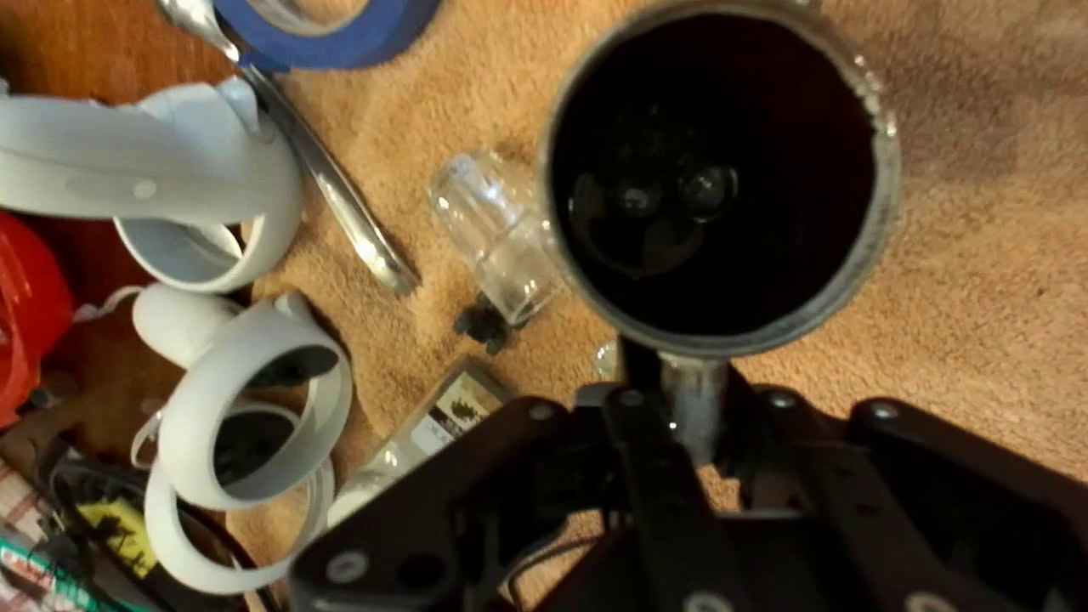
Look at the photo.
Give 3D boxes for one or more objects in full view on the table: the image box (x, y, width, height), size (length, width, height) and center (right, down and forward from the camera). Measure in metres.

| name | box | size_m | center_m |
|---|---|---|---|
| clear plastic container | [429, 151, 135, 175] | [0.069, 0.039, 0.038] | [-0.014, -0.034, 0.264] |

